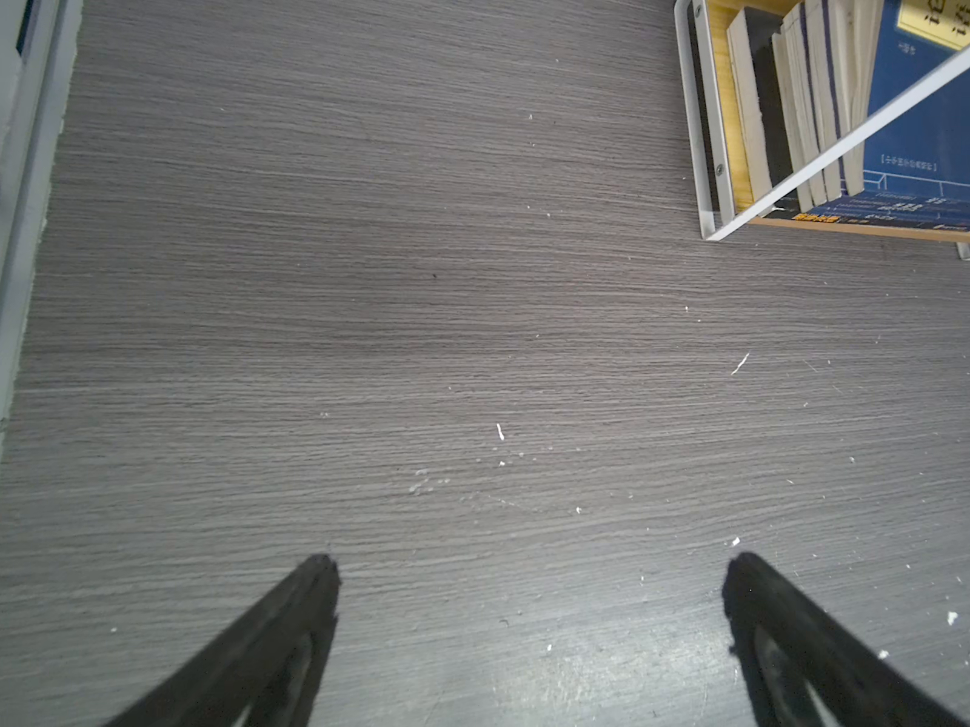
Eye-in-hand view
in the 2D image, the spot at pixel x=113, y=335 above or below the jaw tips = above
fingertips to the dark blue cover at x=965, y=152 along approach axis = 23.4 cm
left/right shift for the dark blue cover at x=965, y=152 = right: 29.7 cm
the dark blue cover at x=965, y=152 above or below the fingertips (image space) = above
